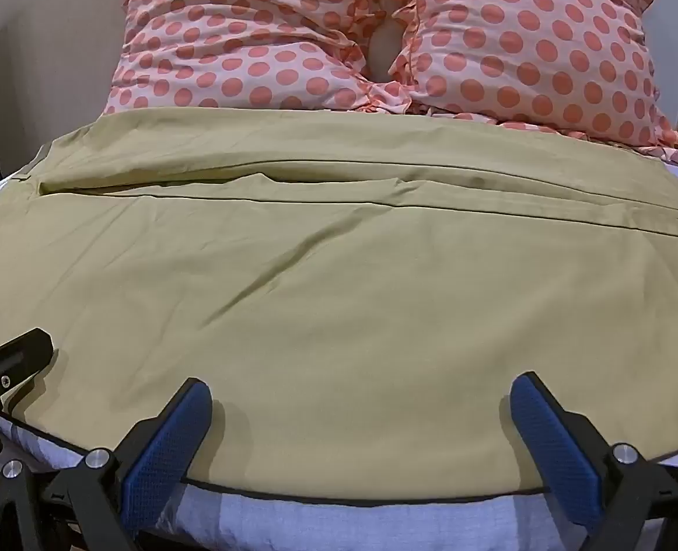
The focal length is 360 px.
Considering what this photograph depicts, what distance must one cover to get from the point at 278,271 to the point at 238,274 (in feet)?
0.063

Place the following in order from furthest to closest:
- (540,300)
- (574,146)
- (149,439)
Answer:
(574,146) > (540,300) > (149,439)

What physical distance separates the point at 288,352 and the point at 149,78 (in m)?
0.493

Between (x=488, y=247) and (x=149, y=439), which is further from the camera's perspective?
(x=488, y=247)

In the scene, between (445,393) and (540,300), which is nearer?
(445,393)

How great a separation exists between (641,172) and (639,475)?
368 millimetres

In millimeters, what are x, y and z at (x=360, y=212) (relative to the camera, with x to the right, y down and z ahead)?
(13, -36, 207)

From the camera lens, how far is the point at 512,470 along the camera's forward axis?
8.9cm

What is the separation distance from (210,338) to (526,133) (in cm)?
36.2

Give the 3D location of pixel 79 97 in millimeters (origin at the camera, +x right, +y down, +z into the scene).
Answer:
(-616, -415, 605)

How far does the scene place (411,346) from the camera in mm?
132

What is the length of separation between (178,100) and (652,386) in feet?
1.781

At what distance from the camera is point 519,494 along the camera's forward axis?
0.084 meters

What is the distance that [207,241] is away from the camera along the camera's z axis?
0.625 ft

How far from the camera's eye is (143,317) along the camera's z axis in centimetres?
14.8

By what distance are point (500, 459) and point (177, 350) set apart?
0.407 feet

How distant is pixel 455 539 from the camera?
0.076 metres

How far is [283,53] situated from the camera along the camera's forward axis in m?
0.419

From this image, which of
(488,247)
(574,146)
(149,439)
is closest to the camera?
(149,439)

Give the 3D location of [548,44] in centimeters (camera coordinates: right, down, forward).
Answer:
(24.0, -27.4, 30.6)

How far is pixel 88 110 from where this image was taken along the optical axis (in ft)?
2.054

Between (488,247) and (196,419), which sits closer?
(196,419)

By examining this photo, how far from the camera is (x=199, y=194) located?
0.243 meters
